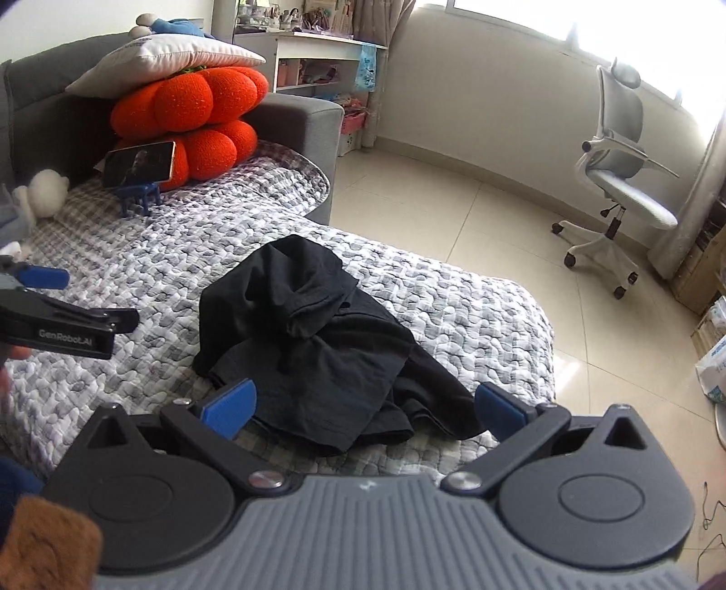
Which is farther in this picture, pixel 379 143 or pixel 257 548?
pixel 379 143

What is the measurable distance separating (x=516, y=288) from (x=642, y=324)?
4.057 ft

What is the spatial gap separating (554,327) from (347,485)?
1207 mm

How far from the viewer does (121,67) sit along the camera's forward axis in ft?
1.317

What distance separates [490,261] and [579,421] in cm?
132.2

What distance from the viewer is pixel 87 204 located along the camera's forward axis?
1.636 feet

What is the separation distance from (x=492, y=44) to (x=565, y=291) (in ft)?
4.937

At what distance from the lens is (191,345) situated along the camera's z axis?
31.5 cm

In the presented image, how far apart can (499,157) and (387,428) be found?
209.8cm

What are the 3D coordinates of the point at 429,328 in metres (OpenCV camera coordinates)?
(0.075, 0.031, 0.383)

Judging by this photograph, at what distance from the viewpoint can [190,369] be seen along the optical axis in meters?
0.294

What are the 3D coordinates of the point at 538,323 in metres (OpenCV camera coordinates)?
(0.250, 0.031, 0.438)

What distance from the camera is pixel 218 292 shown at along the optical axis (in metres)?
0.273

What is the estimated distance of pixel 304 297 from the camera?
0.946ft

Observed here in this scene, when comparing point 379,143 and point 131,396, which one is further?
point 379,143

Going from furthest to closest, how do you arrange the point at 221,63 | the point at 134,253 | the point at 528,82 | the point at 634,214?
the point at 528,82
the point at 634,214
the point at 221,63
the point at 134,253

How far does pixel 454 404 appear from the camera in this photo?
28.3cm

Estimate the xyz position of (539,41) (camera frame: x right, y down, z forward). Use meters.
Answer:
(1.025, -1.525, 1.333)

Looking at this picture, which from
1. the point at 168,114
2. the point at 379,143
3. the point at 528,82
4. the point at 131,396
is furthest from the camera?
the point at 379,143

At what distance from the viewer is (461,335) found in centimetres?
38.5

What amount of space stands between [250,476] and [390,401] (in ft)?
0.745

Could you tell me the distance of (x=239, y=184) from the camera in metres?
0.622

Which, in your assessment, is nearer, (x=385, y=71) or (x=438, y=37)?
(x=438, y=37)
